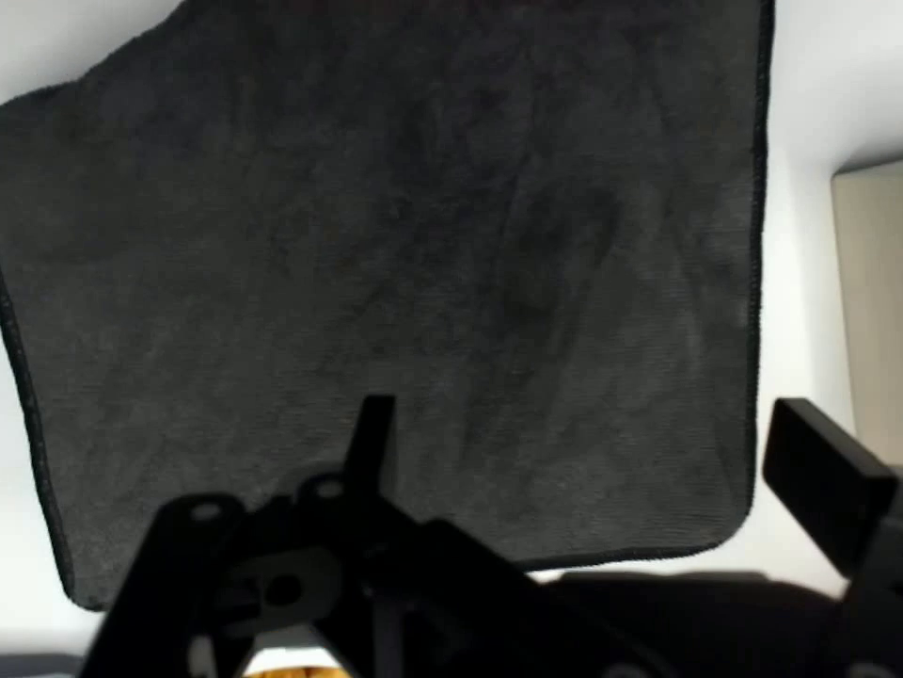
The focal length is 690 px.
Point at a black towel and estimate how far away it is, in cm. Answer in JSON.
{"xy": [406, 283], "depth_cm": 29.0}
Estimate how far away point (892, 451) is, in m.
0.304
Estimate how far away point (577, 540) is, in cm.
32.3
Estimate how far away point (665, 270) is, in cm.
30.0
